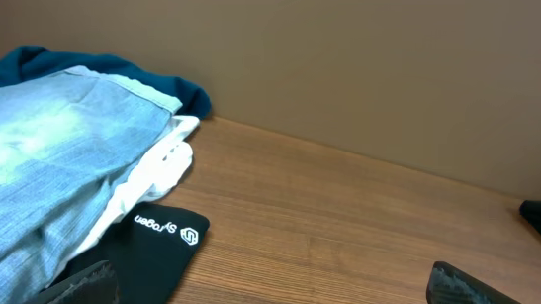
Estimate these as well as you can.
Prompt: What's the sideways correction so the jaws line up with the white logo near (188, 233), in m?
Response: Left: 0.085 m.

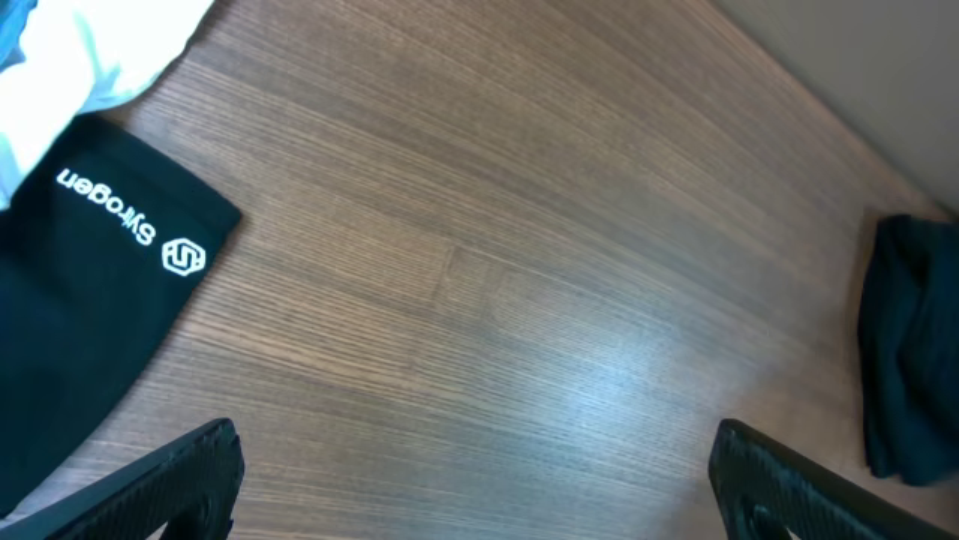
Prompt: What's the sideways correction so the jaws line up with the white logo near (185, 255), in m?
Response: Left: 0.140 m.

